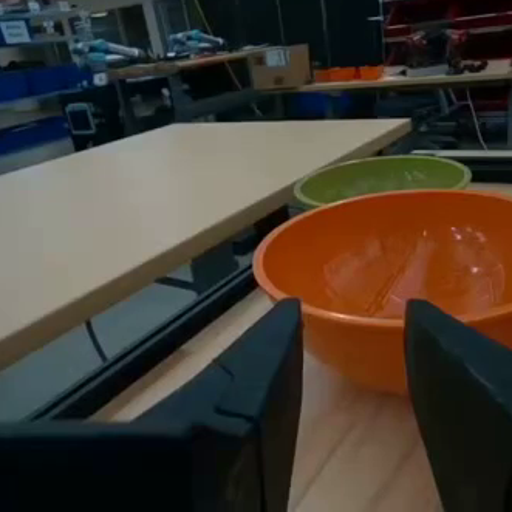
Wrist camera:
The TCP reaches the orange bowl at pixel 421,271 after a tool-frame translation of 7.5 centimeters to the right, 11.5 centimeters down and 29.3 centimeters forward.
